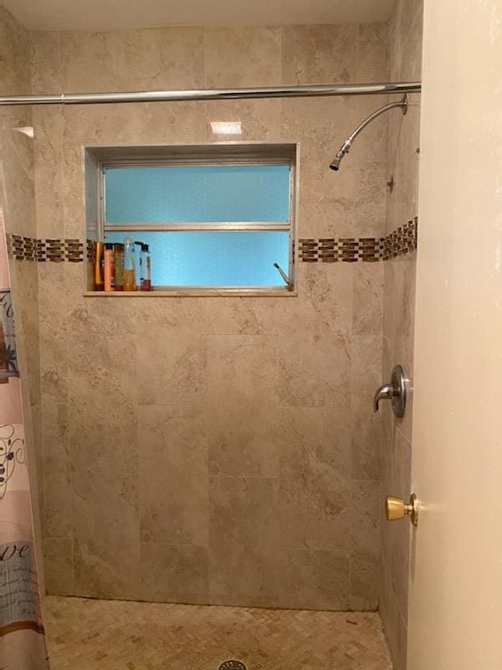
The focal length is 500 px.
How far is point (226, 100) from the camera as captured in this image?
2.03m

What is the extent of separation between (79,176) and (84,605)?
186 centimetres

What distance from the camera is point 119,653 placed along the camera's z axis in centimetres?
188

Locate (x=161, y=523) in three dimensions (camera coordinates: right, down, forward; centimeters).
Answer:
(-40, 83, 219)

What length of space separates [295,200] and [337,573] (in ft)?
5.30

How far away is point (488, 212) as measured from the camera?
487 mm

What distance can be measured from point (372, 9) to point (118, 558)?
2.49m

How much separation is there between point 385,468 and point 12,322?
148 cm

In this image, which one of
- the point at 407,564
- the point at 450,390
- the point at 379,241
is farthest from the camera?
the point at 379,241

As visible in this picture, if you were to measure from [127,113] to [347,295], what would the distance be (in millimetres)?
1193

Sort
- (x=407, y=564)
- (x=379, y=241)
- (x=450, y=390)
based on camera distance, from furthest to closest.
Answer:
(x=379, y=241)
(x=407, y=564)
(x=450, y=390)

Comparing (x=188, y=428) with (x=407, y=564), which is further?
(x=188, y=428)

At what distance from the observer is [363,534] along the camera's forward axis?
2.12 m

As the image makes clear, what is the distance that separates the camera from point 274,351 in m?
2.10

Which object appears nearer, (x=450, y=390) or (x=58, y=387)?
(x=450, y=390)

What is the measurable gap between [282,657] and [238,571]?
0.39 metres

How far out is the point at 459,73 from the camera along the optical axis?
1.94 feet

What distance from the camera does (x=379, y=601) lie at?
211 cm

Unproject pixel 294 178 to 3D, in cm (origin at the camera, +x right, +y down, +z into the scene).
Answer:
(19, -69, 220)

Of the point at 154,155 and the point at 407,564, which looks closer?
the point at 407,564

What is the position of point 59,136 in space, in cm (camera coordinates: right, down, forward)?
(-81, -84, 210)

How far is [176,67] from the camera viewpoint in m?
2.05

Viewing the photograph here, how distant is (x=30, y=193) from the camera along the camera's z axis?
2.10 meters
